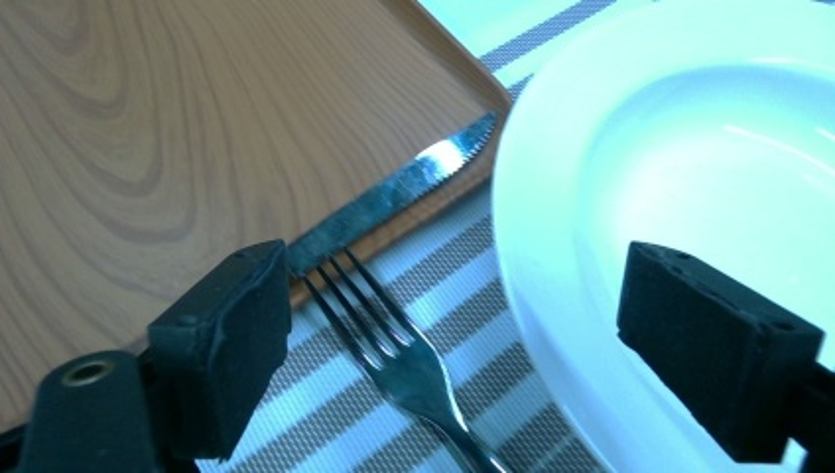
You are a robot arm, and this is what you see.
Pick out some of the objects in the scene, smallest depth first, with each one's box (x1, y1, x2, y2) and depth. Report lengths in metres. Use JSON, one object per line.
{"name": "silver fork", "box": [303, 248, 510, 471], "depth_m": 0.150}
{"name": "silver knife", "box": [288, 112, 496, 276], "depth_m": 0.175}
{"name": "white plate", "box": [494, 2, 835, 471], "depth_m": 0.178}
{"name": "brown wooden tray", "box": [0, 0, 510, 430], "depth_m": 0.181}

